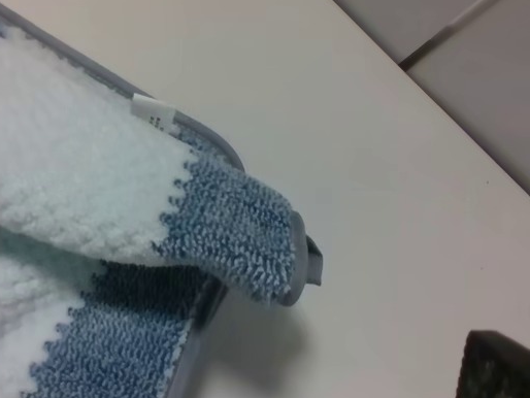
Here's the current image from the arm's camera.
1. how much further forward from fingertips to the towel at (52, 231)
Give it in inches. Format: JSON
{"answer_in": 4}
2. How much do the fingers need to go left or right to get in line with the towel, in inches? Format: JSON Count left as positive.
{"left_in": 2}
